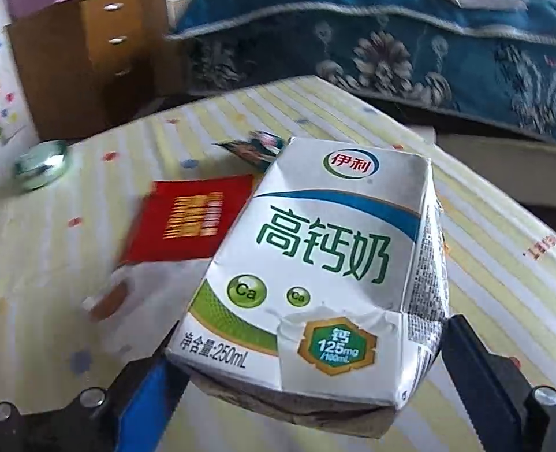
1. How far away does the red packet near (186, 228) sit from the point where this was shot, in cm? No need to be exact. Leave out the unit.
22
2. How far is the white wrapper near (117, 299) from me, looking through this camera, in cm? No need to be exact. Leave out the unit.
18
